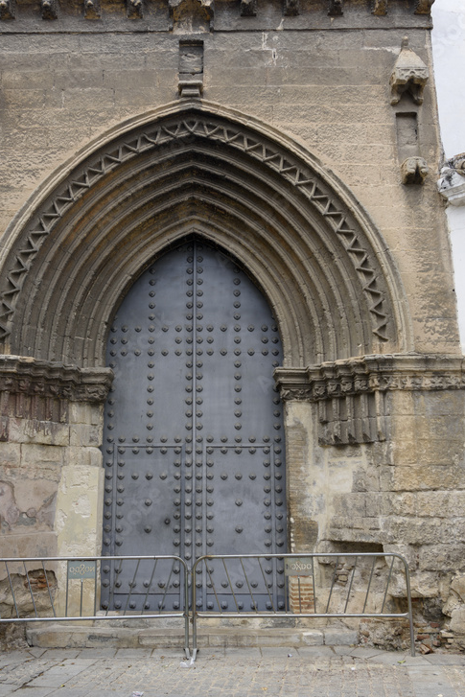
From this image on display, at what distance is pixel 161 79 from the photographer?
6.40 m

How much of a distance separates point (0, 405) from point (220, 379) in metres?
2.21

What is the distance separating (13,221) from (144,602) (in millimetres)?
3806

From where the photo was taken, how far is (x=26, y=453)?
5.69m

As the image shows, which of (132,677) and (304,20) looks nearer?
(132,677)

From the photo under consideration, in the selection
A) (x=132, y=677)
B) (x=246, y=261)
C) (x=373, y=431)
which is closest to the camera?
(x=132, y=677)

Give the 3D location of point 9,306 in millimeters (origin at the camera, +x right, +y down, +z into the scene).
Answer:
(-2056, -387, 5716)

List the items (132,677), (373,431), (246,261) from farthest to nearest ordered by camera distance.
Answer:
(246,261) → (373,431) → (132,677)

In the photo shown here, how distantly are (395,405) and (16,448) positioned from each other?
3416 mm

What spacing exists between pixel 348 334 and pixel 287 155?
1843mm

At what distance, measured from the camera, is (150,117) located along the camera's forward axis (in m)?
6.27

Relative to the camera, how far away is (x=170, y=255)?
6.96 meters

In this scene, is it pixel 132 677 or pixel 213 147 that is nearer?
pixel 132 677

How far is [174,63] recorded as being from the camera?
6450mm

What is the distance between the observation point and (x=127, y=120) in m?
6.25

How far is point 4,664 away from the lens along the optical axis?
4.77 m

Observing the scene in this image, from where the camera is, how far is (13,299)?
226 inches

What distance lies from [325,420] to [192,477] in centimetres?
144

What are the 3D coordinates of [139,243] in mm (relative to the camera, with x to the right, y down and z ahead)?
(-993, -1118, 6703)

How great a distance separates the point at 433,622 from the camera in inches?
207

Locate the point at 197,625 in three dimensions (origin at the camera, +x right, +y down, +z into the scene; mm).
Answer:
(-312, 2429, 5427)

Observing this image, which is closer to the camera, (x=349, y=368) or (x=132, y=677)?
(x=132, y=677)

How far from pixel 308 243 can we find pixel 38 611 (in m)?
4.27
